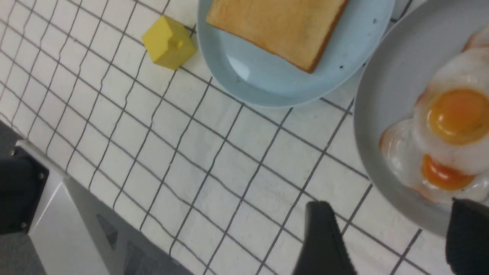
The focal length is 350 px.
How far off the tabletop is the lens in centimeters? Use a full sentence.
The camera is 30.4cm above the tabletop.

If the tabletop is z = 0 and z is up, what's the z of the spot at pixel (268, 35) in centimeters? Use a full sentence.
Relative to the tabletop, the height of the spot at pixel (268, 35) is 2.2cm.

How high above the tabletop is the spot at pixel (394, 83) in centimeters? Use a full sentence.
The spot at pixel (394, 83) is 0.0cm above the tabletop.

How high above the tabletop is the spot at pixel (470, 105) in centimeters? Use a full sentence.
Relative to the tabletop, the height of the spot at pixel (470, 105) is 2.1cm.

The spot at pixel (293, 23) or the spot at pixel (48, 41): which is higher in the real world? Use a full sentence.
The one that's higher is the spot at pixel (293, 23).

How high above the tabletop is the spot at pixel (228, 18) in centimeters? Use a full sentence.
Measured up from the tabletop, the spot at pixel (228, 18) is at 2.6cm.

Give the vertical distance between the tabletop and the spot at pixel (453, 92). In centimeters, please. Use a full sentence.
Measured up from the tabletop, the spot at pixel (453, 92) is at 1.9cm.

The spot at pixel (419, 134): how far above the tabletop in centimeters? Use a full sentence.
Measured up from the tabletop, the spot at pixel (419, 134) is at 1.8cm.

